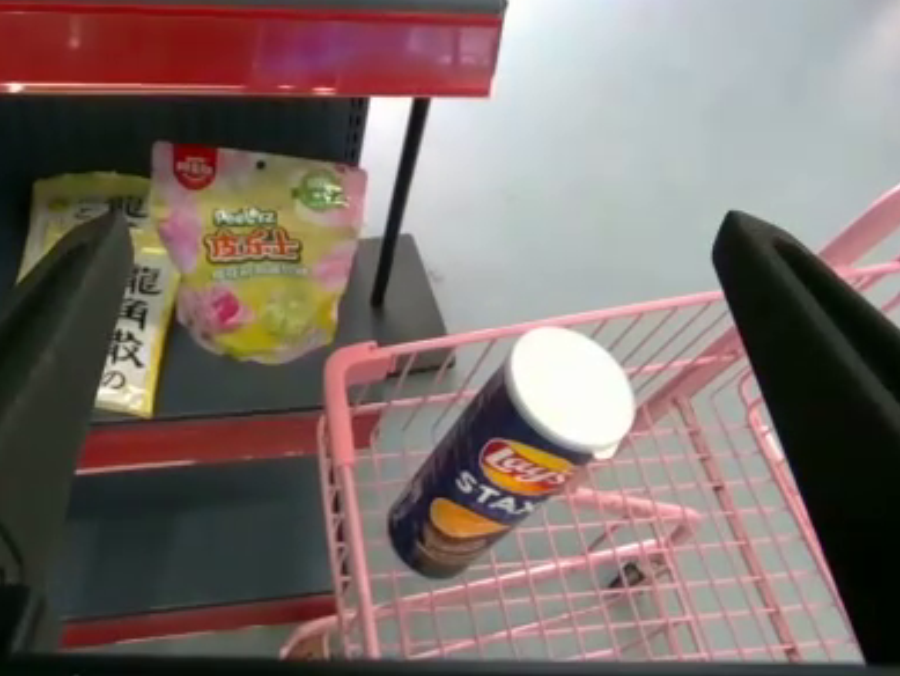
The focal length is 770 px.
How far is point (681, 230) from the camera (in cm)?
170.8
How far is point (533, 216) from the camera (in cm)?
168.0
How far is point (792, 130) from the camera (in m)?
1.98
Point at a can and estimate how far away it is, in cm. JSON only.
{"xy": [551, 413], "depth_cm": 36.4}
